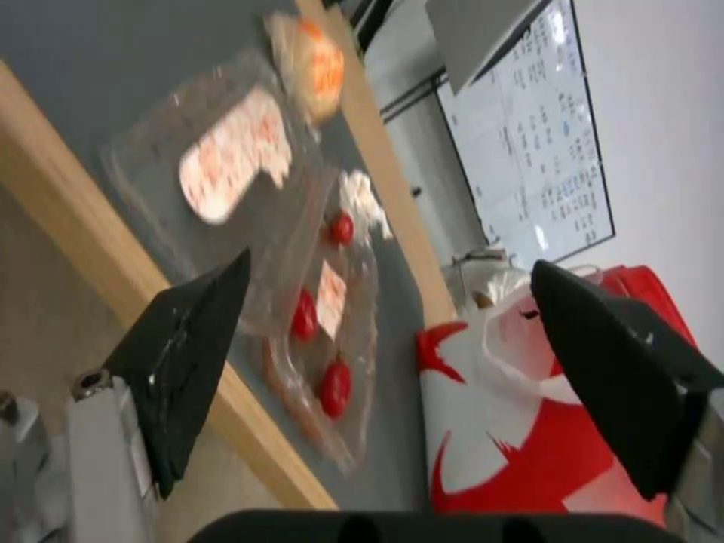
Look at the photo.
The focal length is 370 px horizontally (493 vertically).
distance from camera to the surface at (465, 263) (m)? No need to be exact. Answer: 2.44
How much extra distance from the camera does the surface at (289, 138) have compared with the surface at (335, 354) (m)? No need to be exact. Answer: 0.05
Guess how far the surface at (188, 90) is from the lens. Use m. No need to be exact. Answer: 0.24
Give me the depth of the surface at (342, 235). Use m. No need to be exact. Answer: 0.36
